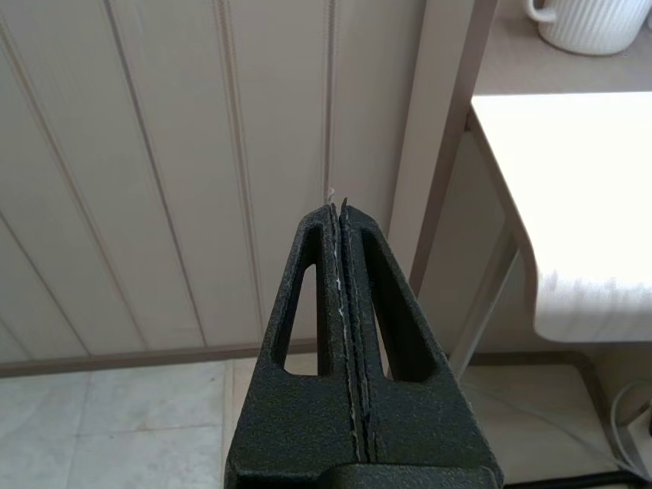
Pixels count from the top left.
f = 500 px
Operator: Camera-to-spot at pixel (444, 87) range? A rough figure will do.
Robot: 19 inches.
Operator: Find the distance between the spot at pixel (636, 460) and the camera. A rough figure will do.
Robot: 39 inches.
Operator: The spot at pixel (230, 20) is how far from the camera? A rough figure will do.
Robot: 22 inches.
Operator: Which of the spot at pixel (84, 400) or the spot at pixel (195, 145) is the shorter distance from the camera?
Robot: The spot at pixel (195, 145).
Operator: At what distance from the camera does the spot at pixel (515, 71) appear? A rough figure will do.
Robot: 18 inches.
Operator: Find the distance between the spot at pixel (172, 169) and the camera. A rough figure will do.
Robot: 29 inches.
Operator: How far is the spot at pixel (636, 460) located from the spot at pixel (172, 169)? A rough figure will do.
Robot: 40 inches.
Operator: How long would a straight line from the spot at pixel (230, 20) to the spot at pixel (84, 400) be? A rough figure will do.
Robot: 35 inches.
